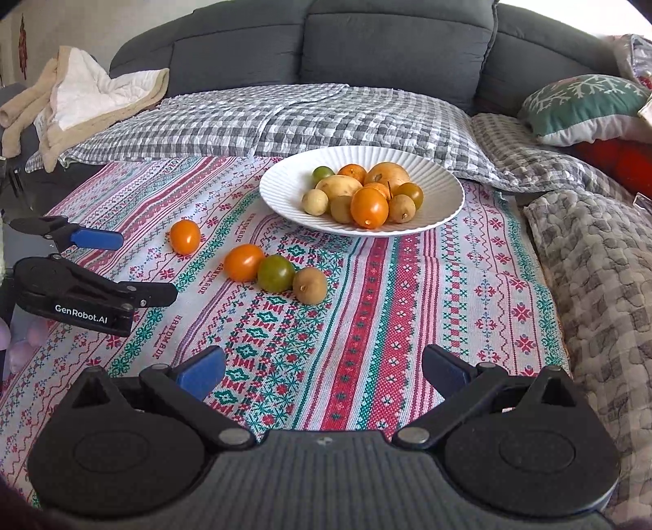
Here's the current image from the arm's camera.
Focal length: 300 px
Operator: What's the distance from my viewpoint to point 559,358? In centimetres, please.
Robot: Point 559,358 sits about 16.6 cm away.
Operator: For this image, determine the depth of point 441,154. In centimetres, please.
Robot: I'd estimate 36.1 cm.
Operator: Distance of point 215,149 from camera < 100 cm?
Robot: Yes
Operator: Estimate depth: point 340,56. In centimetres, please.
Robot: Point 340,56 sits about 73.8 cm away.
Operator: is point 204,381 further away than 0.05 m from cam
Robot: Yes
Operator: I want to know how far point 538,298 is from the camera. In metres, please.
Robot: Maybe 0.204 m.
